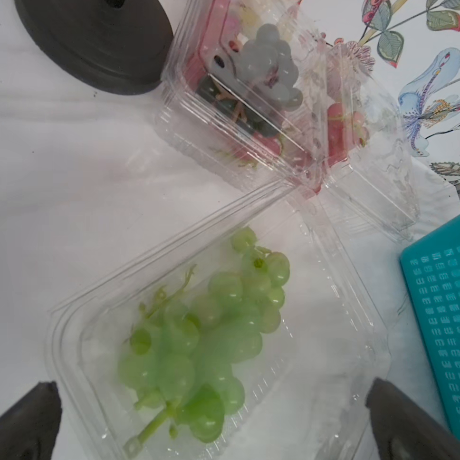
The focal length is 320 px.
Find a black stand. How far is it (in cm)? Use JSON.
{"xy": [91, 14], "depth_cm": 21.1}
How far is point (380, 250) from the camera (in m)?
0.38
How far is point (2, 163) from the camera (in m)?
0.17
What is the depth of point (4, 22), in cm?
19.3
